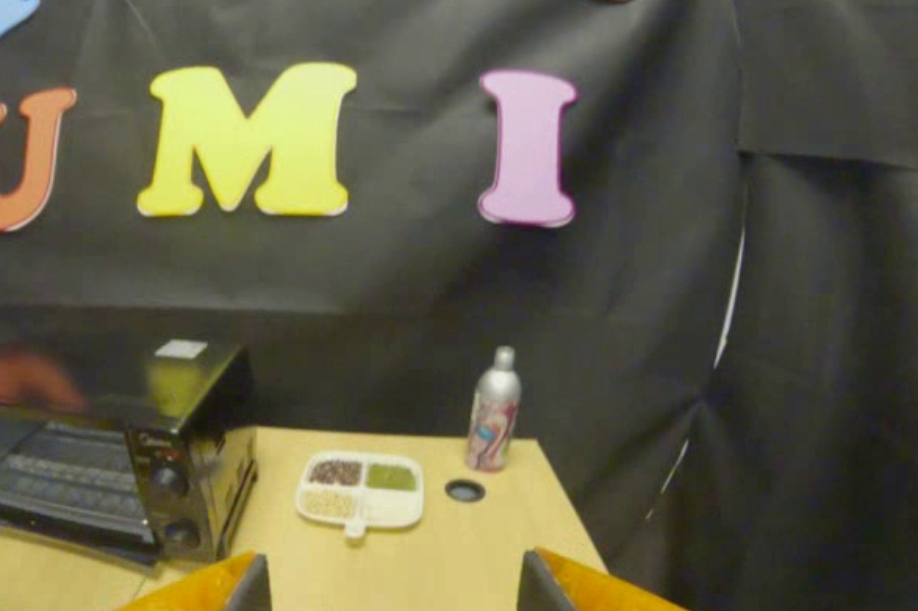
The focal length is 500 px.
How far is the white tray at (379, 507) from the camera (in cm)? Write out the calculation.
Physical span: about 16.5 cm
Edges: (294, 496), (423, 496)
Apparent span = 423 - 294 = 129 px
Distance from the camera = focal length * physical span / apparent span = 500 * 16.5 / 129 = 64.0 cm
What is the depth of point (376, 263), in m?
0.80
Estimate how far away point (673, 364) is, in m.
0.86
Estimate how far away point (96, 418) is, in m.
0.41
